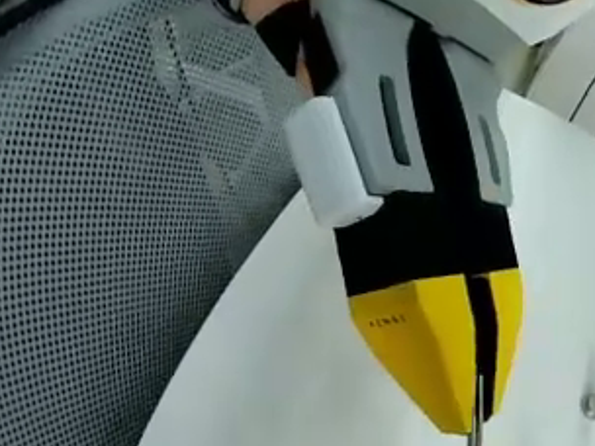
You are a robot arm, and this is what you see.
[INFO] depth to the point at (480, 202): 4.8 inches
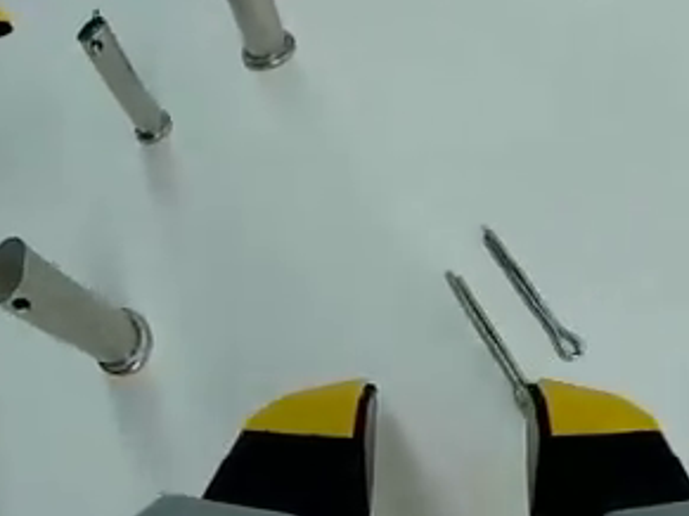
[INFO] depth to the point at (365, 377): 6.0 inches
